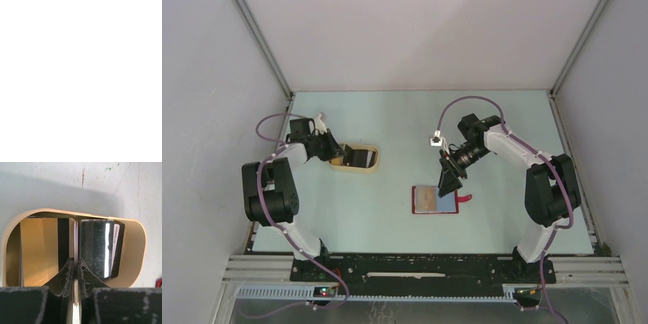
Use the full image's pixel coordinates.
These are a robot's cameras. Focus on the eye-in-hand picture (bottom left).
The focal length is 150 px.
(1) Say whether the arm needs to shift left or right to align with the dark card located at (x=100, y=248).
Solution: Looks like right.
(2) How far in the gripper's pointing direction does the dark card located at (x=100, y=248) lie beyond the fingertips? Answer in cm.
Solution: About 2.5 centimetres, forward only.
